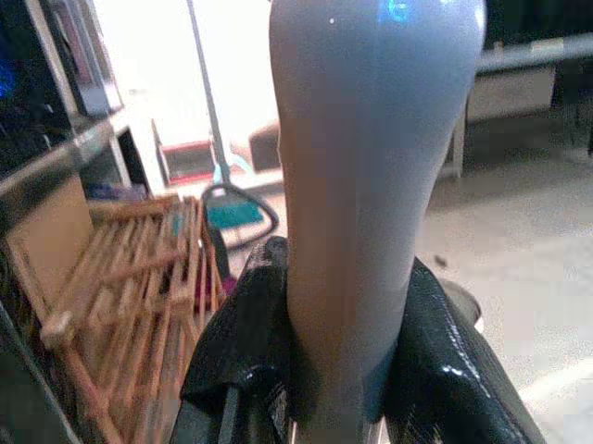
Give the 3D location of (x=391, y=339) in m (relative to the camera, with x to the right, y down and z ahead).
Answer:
(0.015, 0.020, 0.062)

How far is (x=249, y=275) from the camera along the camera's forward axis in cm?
7.1

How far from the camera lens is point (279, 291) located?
0.216 feet

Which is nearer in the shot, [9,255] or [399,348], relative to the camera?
[399,348]

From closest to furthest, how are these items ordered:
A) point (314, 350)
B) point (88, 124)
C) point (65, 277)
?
point (314, 350)
point (65, 277)
point (88, 124)

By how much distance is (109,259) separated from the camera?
2.478ft

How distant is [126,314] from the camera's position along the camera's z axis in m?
0.582

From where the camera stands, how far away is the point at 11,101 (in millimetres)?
863

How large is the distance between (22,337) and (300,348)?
2.058 ft

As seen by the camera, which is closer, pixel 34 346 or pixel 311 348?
pixel 311 348

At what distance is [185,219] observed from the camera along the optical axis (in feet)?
2.934

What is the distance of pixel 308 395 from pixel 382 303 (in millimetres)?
25

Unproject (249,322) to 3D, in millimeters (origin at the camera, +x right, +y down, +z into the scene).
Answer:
(-8, 16, 61)

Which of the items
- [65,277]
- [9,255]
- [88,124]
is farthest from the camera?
[88,124]

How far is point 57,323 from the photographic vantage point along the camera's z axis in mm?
559

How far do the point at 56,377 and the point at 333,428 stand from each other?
0.662 m

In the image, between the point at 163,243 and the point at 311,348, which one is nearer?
the point at 311,348

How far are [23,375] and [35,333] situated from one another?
57 millimetres

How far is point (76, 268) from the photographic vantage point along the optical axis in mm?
731

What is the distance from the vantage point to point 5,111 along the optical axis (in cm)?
83.5

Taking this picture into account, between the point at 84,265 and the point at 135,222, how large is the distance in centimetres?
20.6

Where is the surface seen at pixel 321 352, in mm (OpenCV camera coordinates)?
(3, 22, 61)

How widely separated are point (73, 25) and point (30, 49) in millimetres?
382
